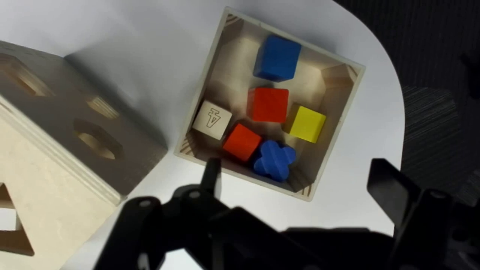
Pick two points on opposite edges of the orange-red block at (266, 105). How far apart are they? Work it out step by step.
Real size ≈ 2.9 cm
Edges: (266, 121), (268, 87)
Size in the image = √((268 − 266)² + (121 − 87)²) = 34 px
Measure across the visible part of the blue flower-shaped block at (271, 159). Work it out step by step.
Real size ≈ 3.3 cm
Edges: (256, 153), (288, 166)
Size in the image = √((288 − 256)² + (166 − 153)²) = 35 px
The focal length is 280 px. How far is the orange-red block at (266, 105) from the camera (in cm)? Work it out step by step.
Distance from the camera = focal length × real size / size in the image = 280 × 2.9 / 34 = 23.9 cm
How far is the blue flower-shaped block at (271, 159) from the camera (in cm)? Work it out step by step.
Distance from the camera = focal length × real size / size in the image = 280 × 3.3 / 35 = 26.4 cm
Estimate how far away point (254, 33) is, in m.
0.26
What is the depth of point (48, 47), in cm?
27.4
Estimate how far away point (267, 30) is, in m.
0.24
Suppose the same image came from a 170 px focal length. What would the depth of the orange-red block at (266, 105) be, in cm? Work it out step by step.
Distance from the camera = focal length × real size / size in the image = 170 × 2.9 / 34 = 14.5 cm
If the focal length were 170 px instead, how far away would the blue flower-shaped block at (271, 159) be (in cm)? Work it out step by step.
Distance from the camera = focal length × real size / size in the image = 170 × 3.3 / 35 = 16.0 cm
